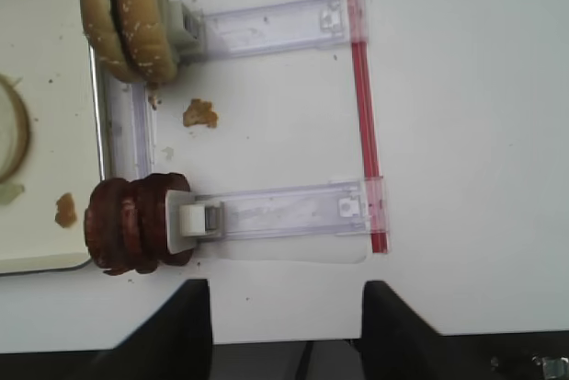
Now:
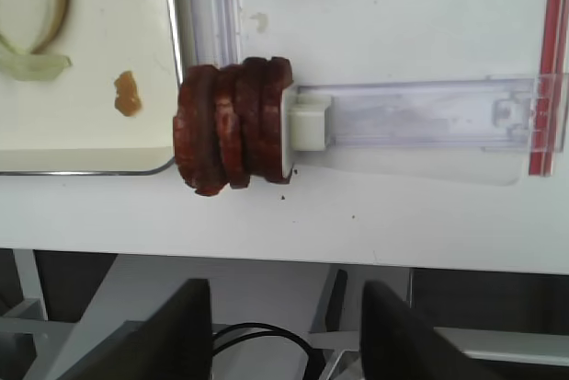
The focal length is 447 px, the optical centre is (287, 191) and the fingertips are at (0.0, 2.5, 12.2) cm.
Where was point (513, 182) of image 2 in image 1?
[362, 260]
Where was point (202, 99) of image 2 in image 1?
[111, 201]
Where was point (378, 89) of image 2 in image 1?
[255, 195]
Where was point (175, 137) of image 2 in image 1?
[85, 225]
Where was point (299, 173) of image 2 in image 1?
[202, 265]
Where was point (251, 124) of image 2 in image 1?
[148, 216]
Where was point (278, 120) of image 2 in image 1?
[164, 211]
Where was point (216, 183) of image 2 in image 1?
[121, 265]
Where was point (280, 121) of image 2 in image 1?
[165, 211]
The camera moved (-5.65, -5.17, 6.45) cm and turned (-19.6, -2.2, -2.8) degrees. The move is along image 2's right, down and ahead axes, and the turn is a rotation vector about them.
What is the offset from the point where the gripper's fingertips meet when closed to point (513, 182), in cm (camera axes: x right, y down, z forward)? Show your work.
Match in image 1: (362, 260)
Lens distortion: small
Without the rotation = (362, 260) rotated by (19.6, 2.2, 2.8) degrees = (381, 110)
Parallax in x = 381 - 513 = -132 px
Pixels from centre = 381 - 287 = 94 px
Depth = (focal length · move right - pixels from centre · move ahead) / parallax = (447 · (-5.65) - 94 · 6.45) / (-132) = (-2525.55 - 606.3) / (-132) = -3131.85 / (-132) = 23.7 cm
Right of the camera = (x - centre x) · depth / focal length = (513 - 287) · 23.7 / 447 = 12.0 cm
Down from the camera = (y - centre y) · depth / focal length = (182 - 191) · 23.7 / 447 = -0.5 cm
From the fingertips = (right, down, depth) - fingertips = (12.0, -0.5, 23.7) - (0.0, 2.5, 12.2) = (12.0, -3.0, 11.5) cm
Between the fingers? no
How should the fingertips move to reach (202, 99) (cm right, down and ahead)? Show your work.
Match in image 1: (111, 201)
Lens distortion: small
Without the rotation = (111, 201) rotated by (19.6, 2.2, 2.8) degrees = (125, 35)
Parallax in x = 125 - 202 = -77 px
Pixels from centre = 125 - 287 = -162 px
Depth = (focal length · move right - pixels from centre · move ahead) / parallax = (447 · (-5.65) - (-162) · 6.45) / (-77) = (-2525.55 - (-1044.9)) / (-77) = -1480.65 / (-77) = 19.2 cm
Right of the camera = (x - centre x) · depth / focal length = (202 - 287) · 19.2 / 447 = -3.7 cm
Down from the camera = (y - centre y) · depth / focal length = (99 - 191) · 19.2 / 447 = -4.0 cm
From the fingertips = (right, down, depth) - fingertips = (-3.7, -4.0, 19.2) - (0.0, 2.5, 12.2) = (-3.7, -6.5, 7.0) cm
Between the fingers? no
